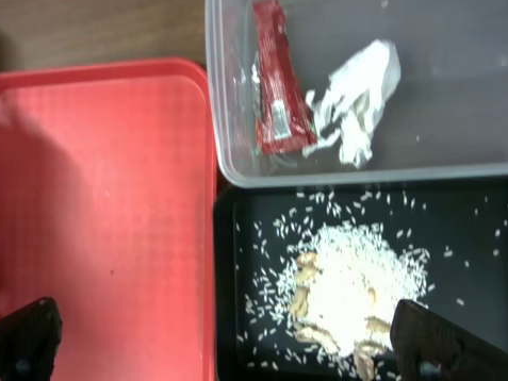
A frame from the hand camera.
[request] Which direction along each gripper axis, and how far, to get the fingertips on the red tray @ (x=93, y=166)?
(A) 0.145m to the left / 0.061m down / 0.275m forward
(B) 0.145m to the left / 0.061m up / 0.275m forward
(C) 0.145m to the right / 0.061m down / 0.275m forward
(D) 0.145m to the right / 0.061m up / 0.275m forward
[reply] (A)
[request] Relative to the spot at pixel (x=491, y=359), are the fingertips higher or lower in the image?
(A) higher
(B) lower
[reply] (A)
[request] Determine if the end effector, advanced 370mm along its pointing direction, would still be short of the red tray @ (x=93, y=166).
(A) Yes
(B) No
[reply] (B)
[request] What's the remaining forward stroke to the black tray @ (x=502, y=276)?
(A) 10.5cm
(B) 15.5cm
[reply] (B)
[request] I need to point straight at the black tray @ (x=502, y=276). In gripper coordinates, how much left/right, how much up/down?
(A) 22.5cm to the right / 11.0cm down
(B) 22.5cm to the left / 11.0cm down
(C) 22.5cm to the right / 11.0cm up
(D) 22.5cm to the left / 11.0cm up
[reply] (A)
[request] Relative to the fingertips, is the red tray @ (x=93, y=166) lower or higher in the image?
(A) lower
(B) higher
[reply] (B)
